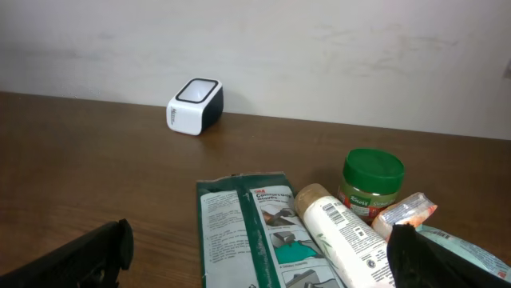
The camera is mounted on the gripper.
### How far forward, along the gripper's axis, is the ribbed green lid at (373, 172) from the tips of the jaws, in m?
Around 0.176 meters

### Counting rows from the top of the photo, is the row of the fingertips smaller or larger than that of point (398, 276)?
Smaller

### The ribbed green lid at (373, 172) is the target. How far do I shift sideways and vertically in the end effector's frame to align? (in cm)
13.2 centimeters to the right and 7.7 centimeters down

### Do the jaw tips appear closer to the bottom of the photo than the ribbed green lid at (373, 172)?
Yes

